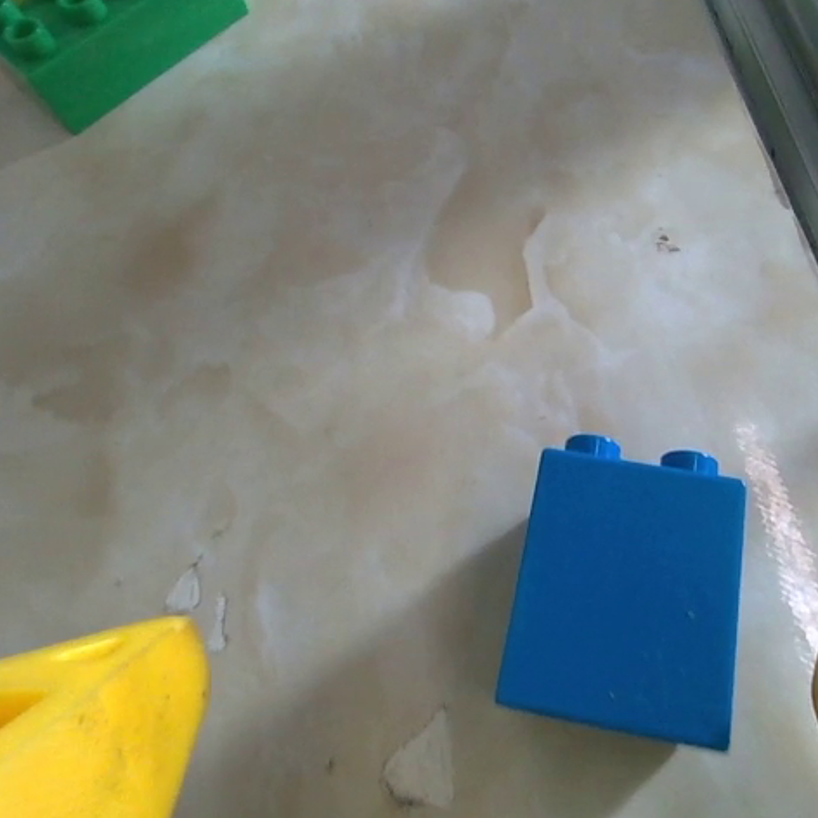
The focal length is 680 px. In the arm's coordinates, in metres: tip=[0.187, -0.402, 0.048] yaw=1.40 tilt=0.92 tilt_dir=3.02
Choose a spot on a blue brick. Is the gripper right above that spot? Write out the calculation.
Blue brick: at (621, 595)
Spot straight below the gripper: (511, 659)
Error right in the image ~ 0.016 m
Error up in the image ~ 0.009 m
Image right, in the arm's axes = (cos(yaw), sin(yaw)) = (cos(1.40), sin(1.40)) = (0.170, 0.985)
Image up, in the arm's axes = (-sin(yaw), cos(yaw)) = (-0.985, 0.170)
Move = error right * image right + error up * image up = 0.016 * (0.170, 0.985) + 0.009 * (-0.985, 0.170) = (-0.006, 0.017) m
New position = tip + move = (0.187, -0.402) + (-0.006, 0.017) = (0.181, -0.385) m
Distance to move = sqrt((-0.006)**2 + 0.017**2) = 0.018 m
Lined up (within 0.02 m)? 0.018 < 0.02, so yes
